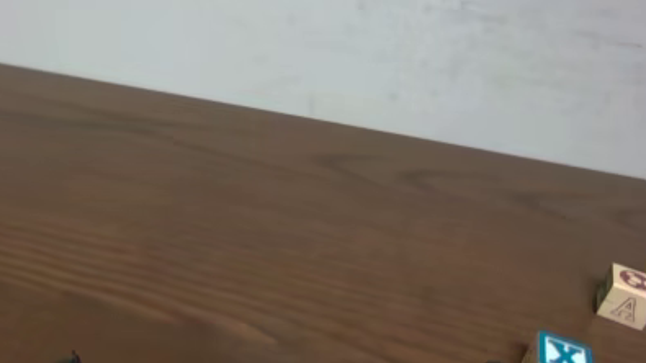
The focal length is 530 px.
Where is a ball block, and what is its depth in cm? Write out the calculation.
Location: (628, 295)
Edges: (619, 321), (637, 271)
Size in pixels = sqrt((637 - 619)**2 + (321 - 271)**2) = 53 px
Real size ~ 3.7 cm
Distance from the camera = focal length * real size / size in pixels = 530 * 3.7 / 53 = 37.0 cm
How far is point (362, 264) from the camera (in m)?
0.40
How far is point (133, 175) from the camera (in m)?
0.47
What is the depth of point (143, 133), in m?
0.54
